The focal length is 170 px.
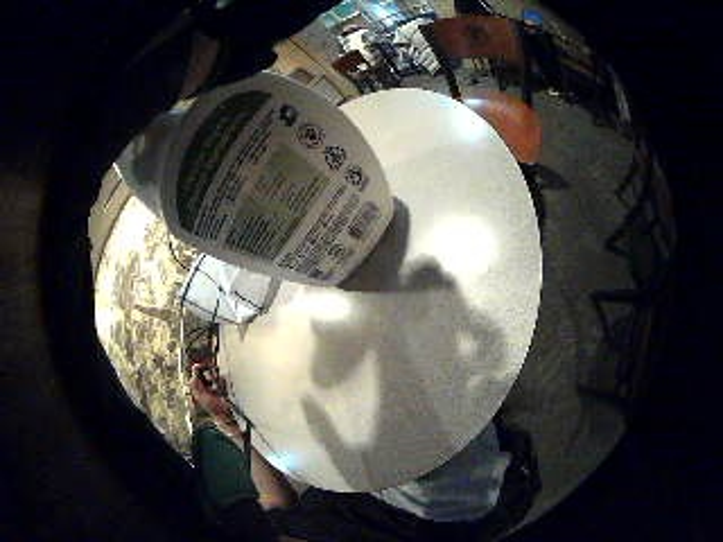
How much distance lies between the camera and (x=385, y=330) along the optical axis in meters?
0.106

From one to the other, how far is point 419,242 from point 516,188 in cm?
7.4

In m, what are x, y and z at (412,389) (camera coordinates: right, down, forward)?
(0.027, 0.076, 0.084)

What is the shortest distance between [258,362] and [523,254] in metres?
0.307

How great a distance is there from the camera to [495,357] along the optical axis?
0.064 metres

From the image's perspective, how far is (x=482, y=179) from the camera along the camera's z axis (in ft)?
0.305

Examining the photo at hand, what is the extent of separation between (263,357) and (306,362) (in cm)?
10.3

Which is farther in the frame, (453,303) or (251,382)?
(251,382)

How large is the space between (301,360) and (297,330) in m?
0.030

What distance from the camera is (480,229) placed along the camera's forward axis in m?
0.088

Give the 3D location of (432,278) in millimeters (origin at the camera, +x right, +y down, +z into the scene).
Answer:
(39, 11, 97)

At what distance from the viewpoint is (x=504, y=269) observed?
7.5 cm

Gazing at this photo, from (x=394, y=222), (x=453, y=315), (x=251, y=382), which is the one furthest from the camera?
(x=251, y=382)

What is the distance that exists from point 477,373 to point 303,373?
0.476ft

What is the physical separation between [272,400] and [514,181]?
0.322 meters

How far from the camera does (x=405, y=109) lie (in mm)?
154

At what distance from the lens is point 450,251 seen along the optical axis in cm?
9.6

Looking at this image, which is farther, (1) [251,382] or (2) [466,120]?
(1) [251,382]

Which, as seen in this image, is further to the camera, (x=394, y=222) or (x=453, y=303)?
(x=394, y=222)

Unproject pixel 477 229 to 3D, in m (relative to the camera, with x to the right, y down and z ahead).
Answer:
(0.066, -0.019, 0.089)

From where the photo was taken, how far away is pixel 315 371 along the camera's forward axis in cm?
13.1

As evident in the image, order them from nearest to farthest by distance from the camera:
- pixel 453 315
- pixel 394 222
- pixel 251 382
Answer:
pixel 453 315
pixel 394 222
pixel 251 382

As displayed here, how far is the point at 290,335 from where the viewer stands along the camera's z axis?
0.537ft
